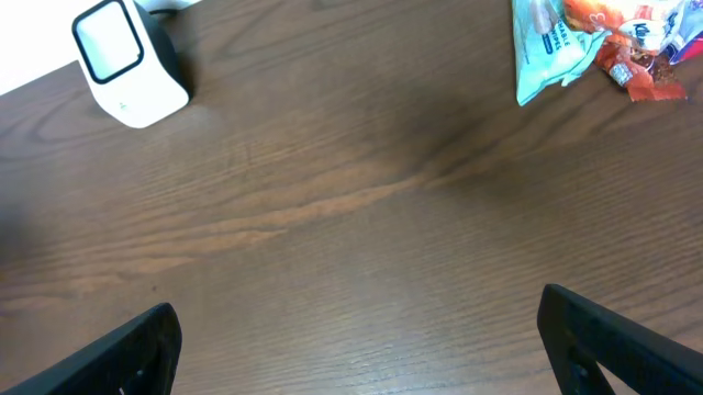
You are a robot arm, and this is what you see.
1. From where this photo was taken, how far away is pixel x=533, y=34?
~304 mm
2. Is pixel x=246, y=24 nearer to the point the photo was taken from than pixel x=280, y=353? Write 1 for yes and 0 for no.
0
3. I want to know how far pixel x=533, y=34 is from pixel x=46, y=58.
~615 mm
